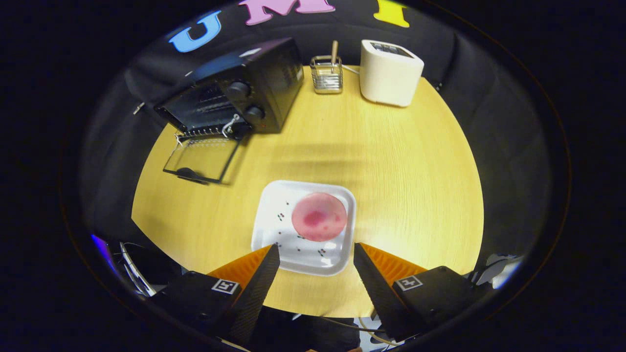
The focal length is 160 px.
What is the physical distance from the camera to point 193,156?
1.082 ft

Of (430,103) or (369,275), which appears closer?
(369,275)

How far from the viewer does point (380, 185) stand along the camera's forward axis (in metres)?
0.26

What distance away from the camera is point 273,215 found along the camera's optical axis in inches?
10.28

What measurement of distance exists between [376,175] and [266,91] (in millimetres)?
248

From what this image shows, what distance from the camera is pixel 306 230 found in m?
0.24

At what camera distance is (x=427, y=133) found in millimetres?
281

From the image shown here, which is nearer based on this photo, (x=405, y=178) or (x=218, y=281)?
(x=218, y=281)

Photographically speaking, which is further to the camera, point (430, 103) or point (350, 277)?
point (430, 103)

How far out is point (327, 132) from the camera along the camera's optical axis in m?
0.31

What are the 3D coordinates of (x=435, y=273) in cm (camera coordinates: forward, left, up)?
(6.2, -7.4, -6.5)

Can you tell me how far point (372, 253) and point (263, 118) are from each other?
297 mm

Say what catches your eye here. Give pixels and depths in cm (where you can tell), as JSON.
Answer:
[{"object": "white pop-up toaster", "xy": [390, 72], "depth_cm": 22.2}, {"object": "black toaster oven", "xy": [245, 88], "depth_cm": 18.8}, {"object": "small wire holder", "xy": [326, 74]}, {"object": "table", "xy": [415, 171], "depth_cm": 25.4}, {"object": "white square plate", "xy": [283, 220], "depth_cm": 25.6}]

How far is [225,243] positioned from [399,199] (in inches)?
13.34

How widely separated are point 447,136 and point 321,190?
1.104 feet

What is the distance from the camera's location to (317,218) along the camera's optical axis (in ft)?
0.81

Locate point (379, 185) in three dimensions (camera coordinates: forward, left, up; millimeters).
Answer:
(256, -105, -5)

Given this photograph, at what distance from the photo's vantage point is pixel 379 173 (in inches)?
10.37
